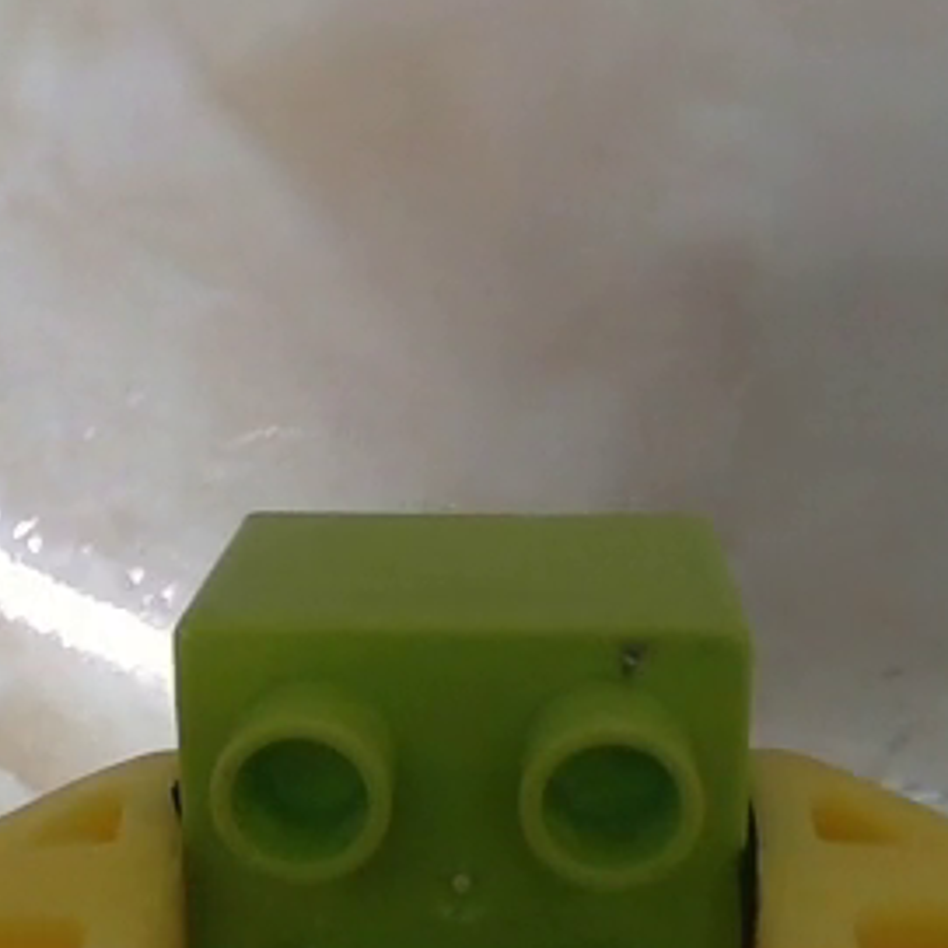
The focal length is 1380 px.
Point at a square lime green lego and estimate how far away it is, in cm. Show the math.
Location: (467, 729)
Endpoints: (183, 827), (746, 827)
Size in pixels = 746 - 183 = 563 px
True size ≈ 3.2 cm
Depth = focal length * true size / size in pixels = 1380 * 3.2 / 563 = 7.8 cm
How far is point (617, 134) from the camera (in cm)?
13.5
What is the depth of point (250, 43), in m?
0.142
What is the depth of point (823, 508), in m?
0.134
